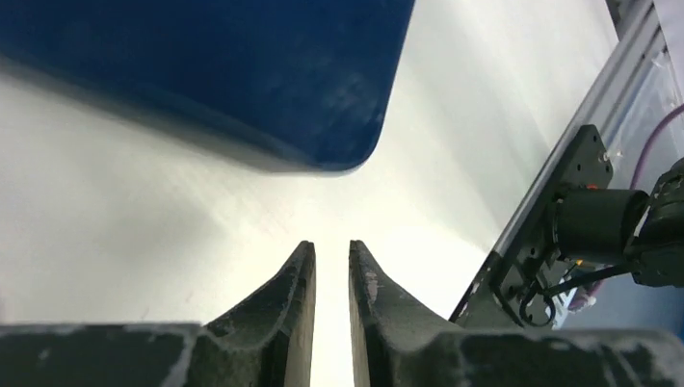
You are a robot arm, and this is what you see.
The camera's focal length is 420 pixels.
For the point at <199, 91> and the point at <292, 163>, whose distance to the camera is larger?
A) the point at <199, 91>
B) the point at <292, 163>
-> B) the point at <292, 163>
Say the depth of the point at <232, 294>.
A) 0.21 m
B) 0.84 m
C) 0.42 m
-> A) 0.21 m
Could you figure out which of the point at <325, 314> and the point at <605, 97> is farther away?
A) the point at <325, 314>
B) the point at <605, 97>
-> B) the point at <605, 97>
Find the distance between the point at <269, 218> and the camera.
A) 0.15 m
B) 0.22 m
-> B) 0.22 m
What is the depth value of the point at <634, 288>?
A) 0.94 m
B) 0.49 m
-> B) 0.49 m
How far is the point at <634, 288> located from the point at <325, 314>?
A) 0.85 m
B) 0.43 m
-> B) 0.43 m
